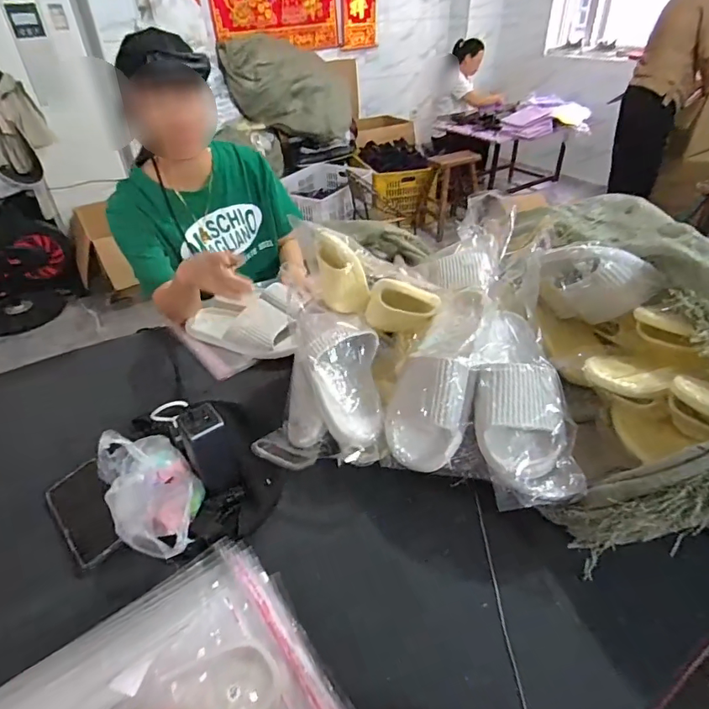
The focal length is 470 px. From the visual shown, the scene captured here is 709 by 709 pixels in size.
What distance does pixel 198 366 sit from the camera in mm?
905

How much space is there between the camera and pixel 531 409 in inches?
22.43

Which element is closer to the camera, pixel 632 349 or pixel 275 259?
pixel 632 349

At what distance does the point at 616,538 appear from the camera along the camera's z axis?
514mm

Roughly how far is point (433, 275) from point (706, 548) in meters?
0.563

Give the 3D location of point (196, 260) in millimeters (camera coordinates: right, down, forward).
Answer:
(-270, -160, 796)

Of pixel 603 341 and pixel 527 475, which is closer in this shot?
pixel 527 475

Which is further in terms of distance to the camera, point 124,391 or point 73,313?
point 73,313

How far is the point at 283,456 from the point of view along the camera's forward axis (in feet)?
2.117

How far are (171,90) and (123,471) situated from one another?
0.711m

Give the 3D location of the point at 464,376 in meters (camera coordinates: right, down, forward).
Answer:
(0.139, 0.028, 0.591)

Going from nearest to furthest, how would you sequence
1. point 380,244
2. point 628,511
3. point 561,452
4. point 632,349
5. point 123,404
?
point 628,511
point 561,452
point 632,349
point 123,404
point 380,244

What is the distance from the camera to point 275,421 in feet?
2.389

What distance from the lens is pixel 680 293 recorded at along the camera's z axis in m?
0.573

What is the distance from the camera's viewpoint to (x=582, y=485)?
52.8cm

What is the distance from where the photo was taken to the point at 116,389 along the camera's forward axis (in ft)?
2.830

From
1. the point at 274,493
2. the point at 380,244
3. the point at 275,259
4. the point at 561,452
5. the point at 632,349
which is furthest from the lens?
the point at 380,244

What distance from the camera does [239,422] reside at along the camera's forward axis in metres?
0.742

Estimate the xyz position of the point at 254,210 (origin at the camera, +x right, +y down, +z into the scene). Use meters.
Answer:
(-0.250, -0.359, 1.163)

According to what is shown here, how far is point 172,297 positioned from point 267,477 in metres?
0.478

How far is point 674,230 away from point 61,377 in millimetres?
1062

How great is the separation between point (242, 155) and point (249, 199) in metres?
0.100

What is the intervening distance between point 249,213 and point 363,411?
71.2cm
